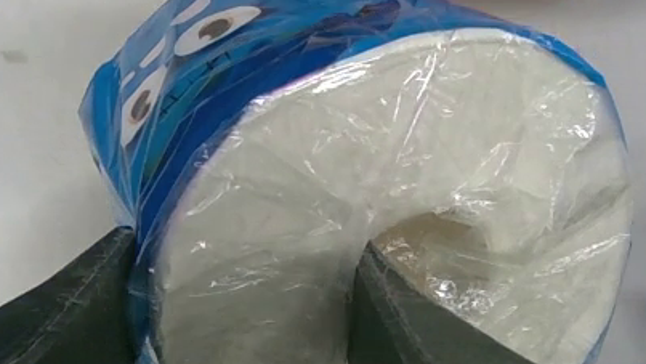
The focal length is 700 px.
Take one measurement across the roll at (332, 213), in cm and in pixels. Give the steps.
Actual size ≈ 10.1 cm
Opposite edges: (138, 258), (624, 147)
Apparent size = √((624 - 138)² + (258 - 147)²) = 499 px
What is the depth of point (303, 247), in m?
0.128
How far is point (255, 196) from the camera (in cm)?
12.3
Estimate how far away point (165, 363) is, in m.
0.128
